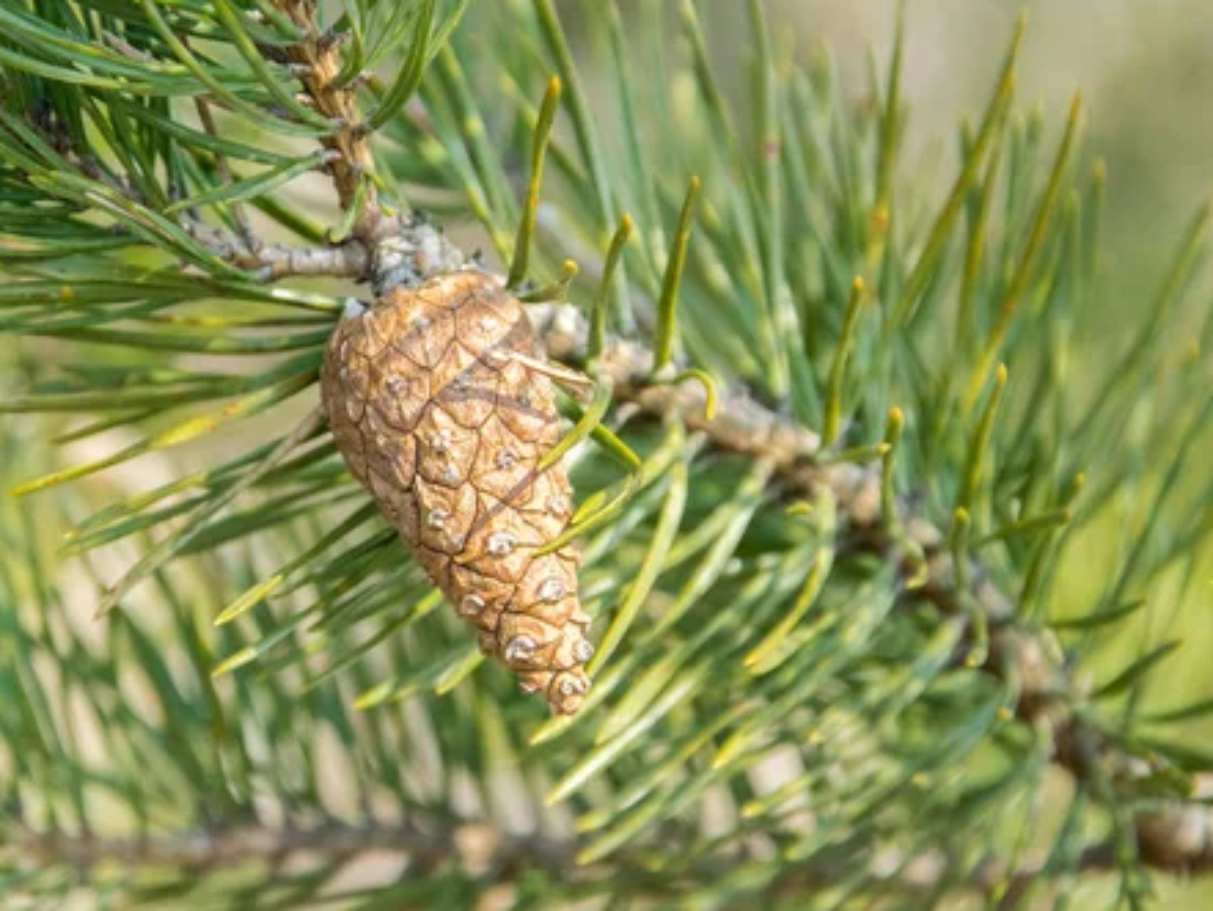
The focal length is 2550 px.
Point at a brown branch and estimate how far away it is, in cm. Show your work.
Location: (917, 562)
Edges: (559, 304), (1208, 832)
Size in the image = sqrt((1208 - 559)^2 + (832 - 304)^2) = 837 px
Actual size: about 9.4 cm
Distance from the camera = focal length * actual size / size in the image = 2550 * 9.4 / 837 = 28.6 cm
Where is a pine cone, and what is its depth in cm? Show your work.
Location: (466, 463)
Edges: (400, 293), (565, 711)
Size in the image = sqrt((565 - 400)^2 + (711 - 293)^2) = 449 px
Actual size: about 4.3 cm
Distance from the camera = focal length * actual size / size in the image = 2550 * 4.3 / 449 = 24.4 cm
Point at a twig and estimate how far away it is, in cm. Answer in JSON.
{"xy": [226, 840], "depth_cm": 32.6}
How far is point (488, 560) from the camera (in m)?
0.24
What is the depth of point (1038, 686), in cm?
29.3
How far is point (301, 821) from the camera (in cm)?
33.1
